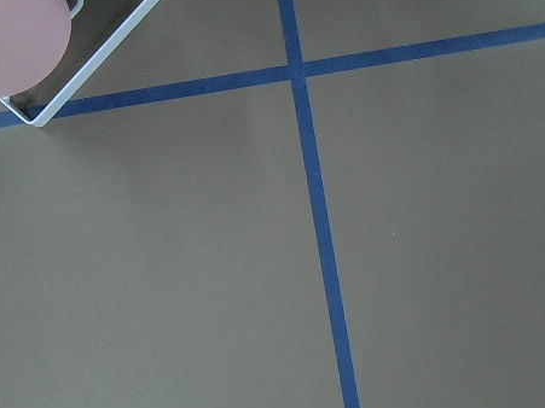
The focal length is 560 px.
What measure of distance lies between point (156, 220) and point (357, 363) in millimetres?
163

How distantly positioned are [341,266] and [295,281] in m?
0.032

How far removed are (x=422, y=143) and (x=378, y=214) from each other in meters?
0.055

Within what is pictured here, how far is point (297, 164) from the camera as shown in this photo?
37.1 centimetres

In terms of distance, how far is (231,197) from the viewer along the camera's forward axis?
37.1 centimetres

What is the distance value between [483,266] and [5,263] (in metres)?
0.315

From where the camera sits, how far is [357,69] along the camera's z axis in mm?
371

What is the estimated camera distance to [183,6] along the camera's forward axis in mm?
374

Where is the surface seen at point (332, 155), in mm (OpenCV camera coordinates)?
(40, -32, 370)

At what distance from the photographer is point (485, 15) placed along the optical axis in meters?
0.370

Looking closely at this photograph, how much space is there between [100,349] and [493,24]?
0.335m

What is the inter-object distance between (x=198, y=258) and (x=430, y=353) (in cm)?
16.6

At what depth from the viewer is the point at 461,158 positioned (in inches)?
14.52

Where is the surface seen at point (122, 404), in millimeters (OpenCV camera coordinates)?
(-99, 133, 369)

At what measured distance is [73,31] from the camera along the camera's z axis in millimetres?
373

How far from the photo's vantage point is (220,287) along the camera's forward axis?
37.0cm

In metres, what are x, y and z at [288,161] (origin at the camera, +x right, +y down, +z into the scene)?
(0.010, -0.028, 0.371)

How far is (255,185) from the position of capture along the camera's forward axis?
0.371 metres
